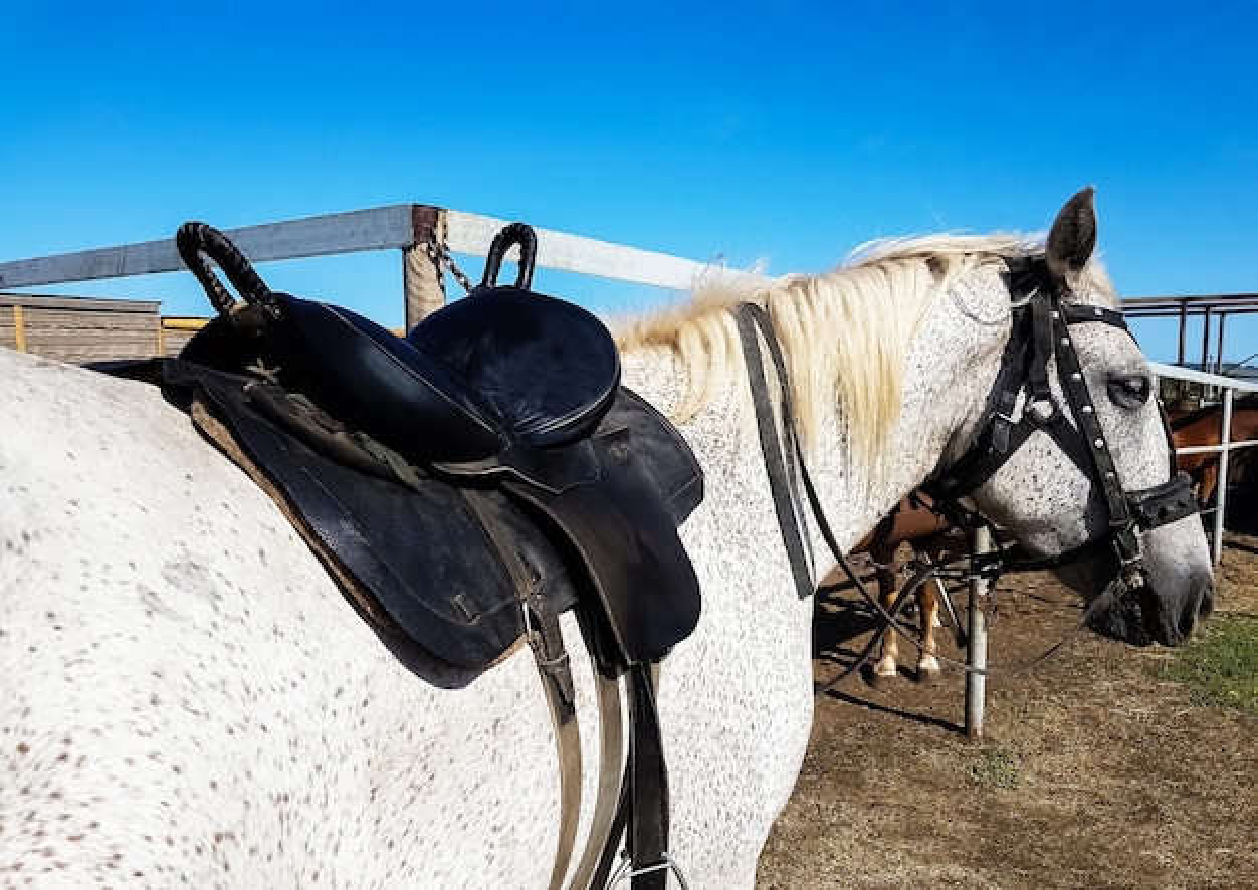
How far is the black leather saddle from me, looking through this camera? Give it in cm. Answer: around 111 centimetres
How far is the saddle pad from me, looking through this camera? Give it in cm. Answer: around 108 centimetres
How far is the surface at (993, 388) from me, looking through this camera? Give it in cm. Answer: around 165 centimetres
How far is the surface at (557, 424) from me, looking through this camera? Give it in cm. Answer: around 121 centimetres
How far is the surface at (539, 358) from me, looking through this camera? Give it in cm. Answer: around 125 centimetres
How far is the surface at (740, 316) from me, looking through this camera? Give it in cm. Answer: around 156 centimetres
